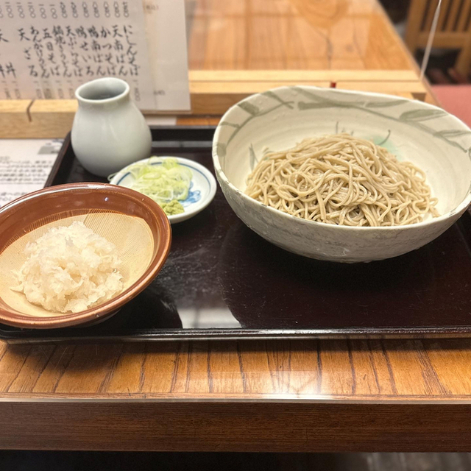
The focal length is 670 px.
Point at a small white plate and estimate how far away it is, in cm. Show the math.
Pixel: (195, 192)
Opposite edges: (117, 173), (214, 194)
Size in the image = sqrt((214 - 117)^2 + (194 - 173)^2) = 99 px
Real size ≈ 9.1 cm
Distance = focal length * real size / size in the image = 670 * 9.1 / 99 = 61.6 cm
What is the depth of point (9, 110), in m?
0.708
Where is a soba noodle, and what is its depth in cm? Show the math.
Pixel: (343, 184)
Opposite edges: (250, 174), (436, 199)
Size in the image = sqrt((436 - 250)^2 + (199 - 174)^2) = 188 px
Real size ≈ 16.0 cm
Distance = focal length * real size / size in the image = 670 * 16.0 / 188 = 57.0 cm
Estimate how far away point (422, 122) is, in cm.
61.5
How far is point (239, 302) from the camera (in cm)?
52.5
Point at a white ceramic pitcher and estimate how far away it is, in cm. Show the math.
Pixel: (108, 127)
Opposite edges: (101, 79), (115, 171)
Size in the image = sqrt((115 - 101)^2 + (171 - 79)^2) = 93 px
Real size ≈ 8.7 cm
Distance = focal length * real size / size in the image = 670 * 8.7 / 93 = 62.7 cm
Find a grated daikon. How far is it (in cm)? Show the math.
Pixel: (70, 269)
Opposite edges: (17, 277), (120, 262)
Size in the image = sqrt((120 - 17)^2 + (277 - 262)^2) = 104 px
Real size ≈ 7.6 cm
Distance = focal length * real size / size in the image = 670 * 7.6 / 104 = 49.0 cm
